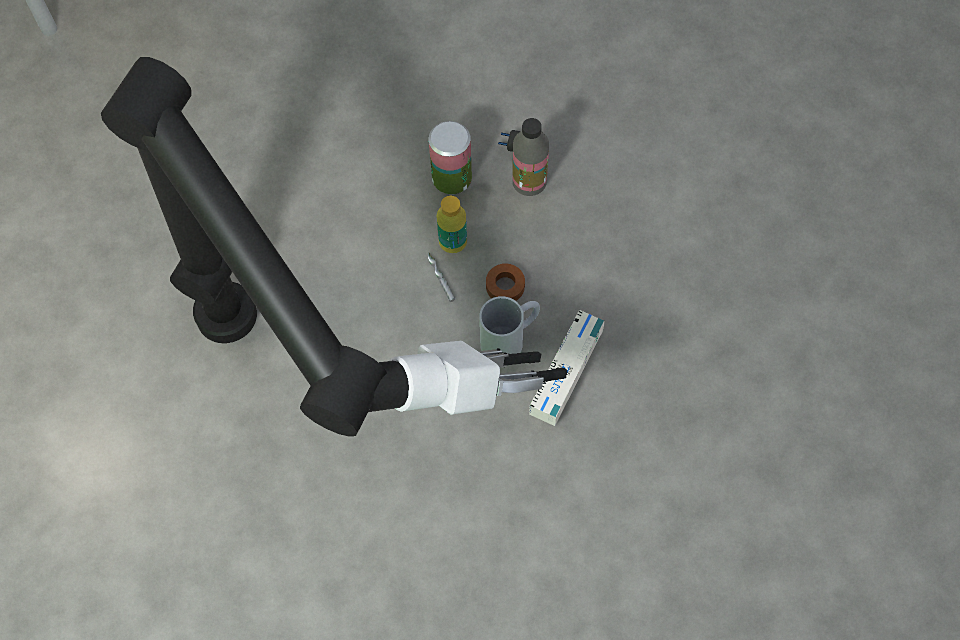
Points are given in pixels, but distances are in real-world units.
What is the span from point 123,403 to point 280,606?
0.41 meters

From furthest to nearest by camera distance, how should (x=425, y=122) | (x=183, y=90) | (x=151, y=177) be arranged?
(x=425, y=122)
(x=151, y=177)
(x=183, y=90)

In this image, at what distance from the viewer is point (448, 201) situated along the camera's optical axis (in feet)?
6.27

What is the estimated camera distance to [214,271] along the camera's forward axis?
1779 mm

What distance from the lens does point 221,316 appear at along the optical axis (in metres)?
1.90

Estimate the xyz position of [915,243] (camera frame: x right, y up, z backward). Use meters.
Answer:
(0.699, 0.123, -2.000)

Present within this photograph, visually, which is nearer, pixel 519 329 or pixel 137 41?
pixel 519 329

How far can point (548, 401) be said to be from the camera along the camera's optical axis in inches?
72.83

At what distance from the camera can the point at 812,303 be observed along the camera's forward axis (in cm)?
195.6

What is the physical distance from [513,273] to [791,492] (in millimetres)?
537

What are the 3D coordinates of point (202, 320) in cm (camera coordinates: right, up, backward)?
(-42.7, -0.1, -191.9)

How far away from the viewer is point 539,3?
2.22m

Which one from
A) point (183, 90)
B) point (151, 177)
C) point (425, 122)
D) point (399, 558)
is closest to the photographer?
point (183, 90)

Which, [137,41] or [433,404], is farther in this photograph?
[137,41]

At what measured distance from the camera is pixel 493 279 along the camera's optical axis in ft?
6.43

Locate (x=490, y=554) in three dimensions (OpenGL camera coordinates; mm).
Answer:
(15, -337, -1790)

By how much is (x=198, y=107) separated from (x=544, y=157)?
618 millimetres

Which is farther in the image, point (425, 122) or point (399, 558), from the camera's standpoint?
point (425, 122)

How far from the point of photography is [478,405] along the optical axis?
1.48 meters

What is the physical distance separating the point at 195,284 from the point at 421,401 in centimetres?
48.7

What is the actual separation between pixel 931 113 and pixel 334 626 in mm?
1294

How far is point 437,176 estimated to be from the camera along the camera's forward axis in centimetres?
201.2

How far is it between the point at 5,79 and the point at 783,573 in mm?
1529
